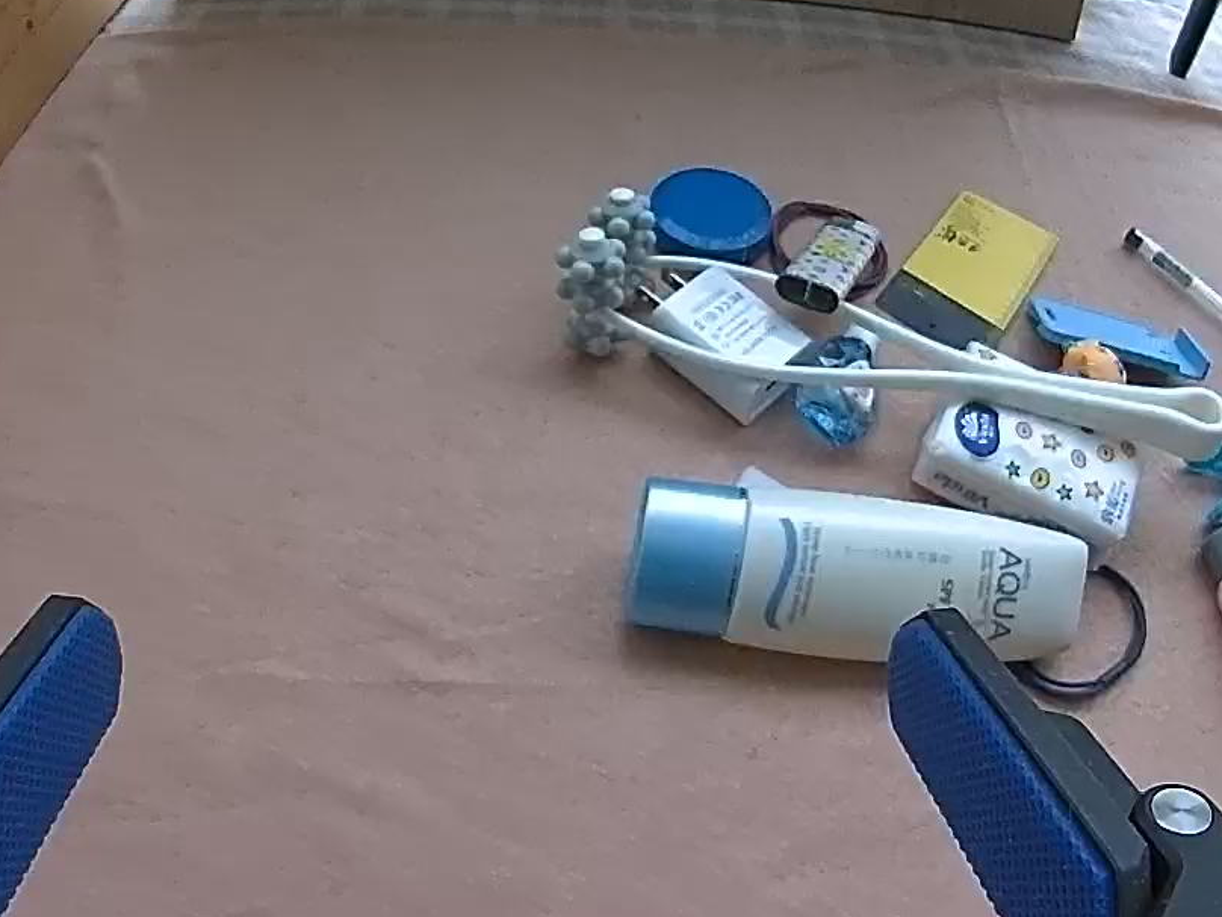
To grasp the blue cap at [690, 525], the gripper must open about 30mm.
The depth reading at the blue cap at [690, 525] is 247mm.
